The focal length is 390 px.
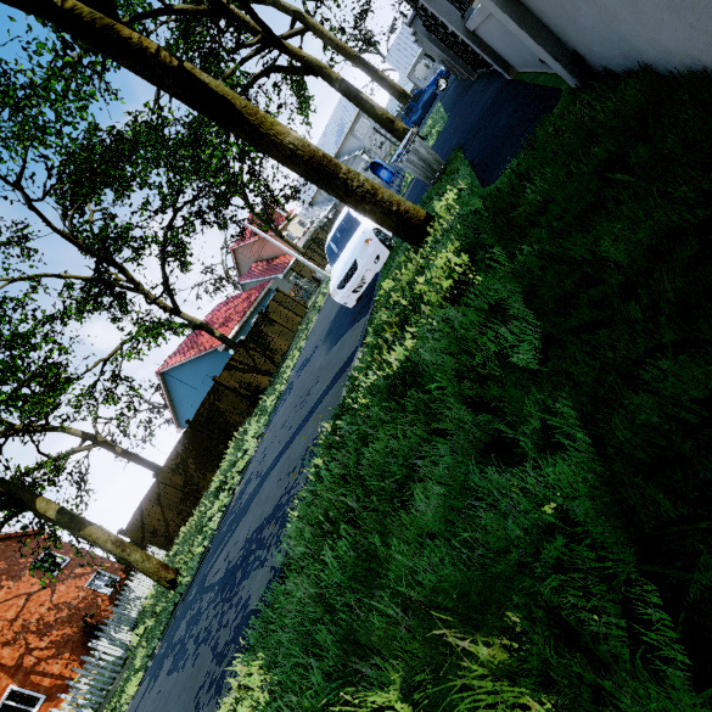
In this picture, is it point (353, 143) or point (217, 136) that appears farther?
point (353, 143)

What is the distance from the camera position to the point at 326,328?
1257 cm

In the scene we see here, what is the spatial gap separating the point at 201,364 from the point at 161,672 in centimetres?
2342

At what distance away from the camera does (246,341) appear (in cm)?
2232

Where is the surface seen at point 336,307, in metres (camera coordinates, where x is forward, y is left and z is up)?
(13.28, 0.66, 1.64)

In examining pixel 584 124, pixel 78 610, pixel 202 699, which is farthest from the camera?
pixel 78 610

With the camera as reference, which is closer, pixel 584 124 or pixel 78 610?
pixel 584 124

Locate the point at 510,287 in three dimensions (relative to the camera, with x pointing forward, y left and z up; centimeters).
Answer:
(257, -102, 45)

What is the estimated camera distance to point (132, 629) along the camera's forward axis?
1276cm

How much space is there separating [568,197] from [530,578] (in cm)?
258

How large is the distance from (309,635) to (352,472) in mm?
1195

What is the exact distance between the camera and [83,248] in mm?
18050

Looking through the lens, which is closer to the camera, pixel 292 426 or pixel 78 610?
pixel 292 426

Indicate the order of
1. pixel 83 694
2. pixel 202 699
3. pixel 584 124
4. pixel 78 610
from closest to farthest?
pixel 584 124 < pixel 202 699 < pixel 83 694 < pixel 78 610

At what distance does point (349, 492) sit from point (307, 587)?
0.77 meters

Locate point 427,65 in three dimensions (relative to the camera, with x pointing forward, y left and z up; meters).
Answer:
(47.11, -8.61, 34.81)

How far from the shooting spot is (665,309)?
1.60 m

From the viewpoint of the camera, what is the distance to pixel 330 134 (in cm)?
5494

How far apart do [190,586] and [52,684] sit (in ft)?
42.0

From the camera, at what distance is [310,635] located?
2831mm

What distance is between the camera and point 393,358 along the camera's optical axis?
3.94m

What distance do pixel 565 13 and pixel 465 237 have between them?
1783mm

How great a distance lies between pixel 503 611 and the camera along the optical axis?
1.34 metres
